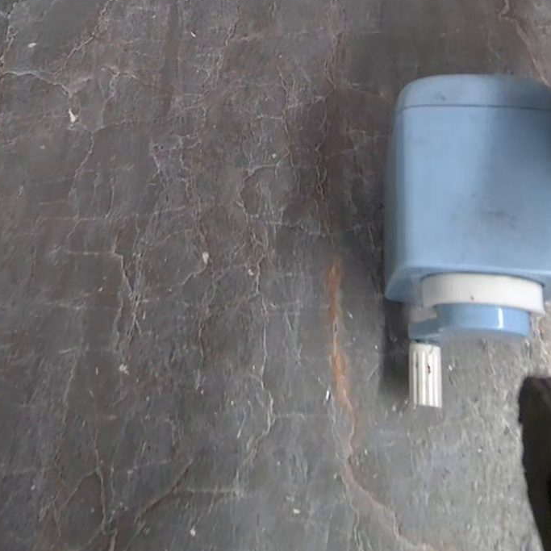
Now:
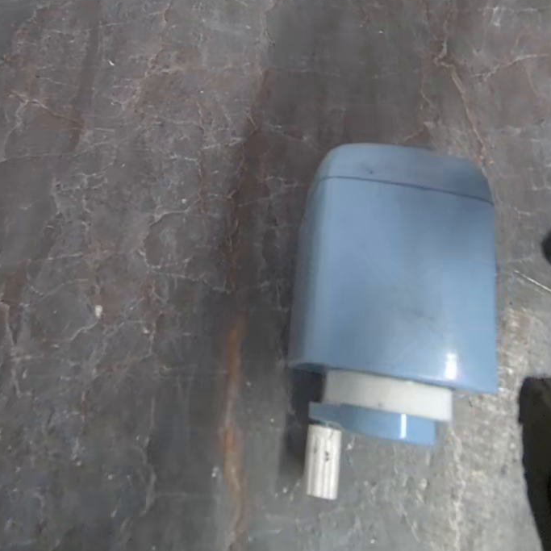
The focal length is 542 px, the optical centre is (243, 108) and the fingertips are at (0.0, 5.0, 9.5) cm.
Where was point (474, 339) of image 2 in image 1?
out of view
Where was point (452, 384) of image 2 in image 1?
[541, 277]
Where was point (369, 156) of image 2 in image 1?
[441, 85]
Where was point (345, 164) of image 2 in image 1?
[419, 95]
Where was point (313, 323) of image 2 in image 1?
[404, 235]
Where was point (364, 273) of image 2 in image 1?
[447, 185]
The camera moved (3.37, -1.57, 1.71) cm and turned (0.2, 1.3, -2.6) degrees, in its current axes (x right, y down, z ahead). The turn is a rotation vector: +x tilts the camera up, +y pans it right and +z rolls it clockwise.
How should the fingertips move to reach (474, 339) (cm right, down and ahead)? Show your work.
Match in image 1: out of view, so can't triangulate
Depth ≈ 14.4 cm
Right of the camera ≈ 6.2 cm
Down from the camera ≈ 5.7 cm
From the fingertips = (right, down, depth) - fingertips = (6.2, 5.7, 14.4) - (0.0, 5.0, 9.5) = (6.2, 0.7, 4.9) cm
Would the fingertips close on that exact spot? no
